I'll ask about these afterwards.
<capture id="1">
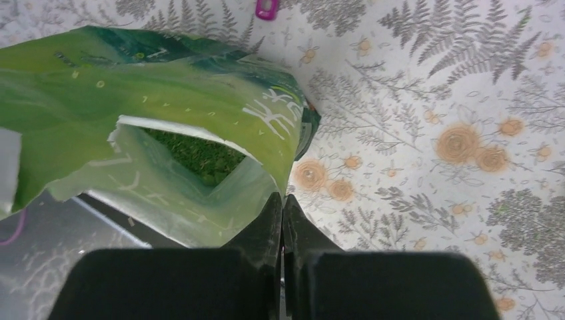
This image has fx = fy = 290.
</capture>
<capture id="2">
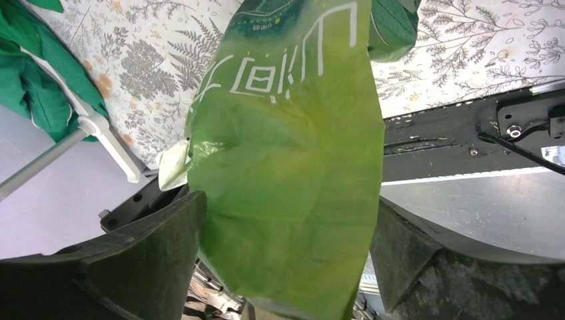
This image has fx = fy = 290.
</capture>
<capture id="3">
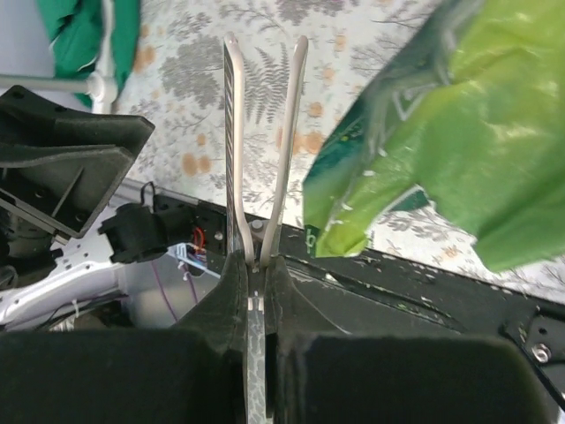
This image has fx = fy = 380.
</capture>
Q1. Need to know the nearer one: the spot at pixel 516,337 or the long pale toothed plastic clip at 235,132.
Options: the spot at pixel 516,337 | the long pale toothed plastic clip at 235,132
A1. the long pale toothed plastic clip at 235,132

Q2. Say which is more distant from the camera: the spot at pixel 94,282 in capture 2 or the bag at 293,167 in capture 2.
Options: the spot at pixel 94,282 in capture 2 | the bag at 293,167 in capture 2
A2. the bag at 293,167 in capture 2

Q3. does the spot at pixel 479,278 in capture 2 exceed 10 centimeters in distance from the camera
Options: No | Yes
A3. No

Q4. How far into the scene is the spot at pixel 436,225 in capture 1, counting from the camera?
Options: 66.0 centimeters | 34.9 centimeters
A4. 34.9 centimeters

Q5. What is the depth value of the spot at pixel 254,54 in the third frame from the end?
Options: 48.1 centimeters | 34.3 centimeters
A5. 34.3 centimeters

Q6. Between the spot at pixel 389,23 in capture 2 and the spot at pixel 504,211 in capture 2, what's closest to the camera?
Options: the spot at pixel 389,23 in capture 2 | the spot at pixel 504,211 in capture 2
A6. the spot at pixel 389,23 in capture 2

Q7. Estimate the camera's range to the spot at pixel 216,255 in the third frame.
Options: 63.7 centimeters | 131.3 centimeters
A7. 63.7 centimeters

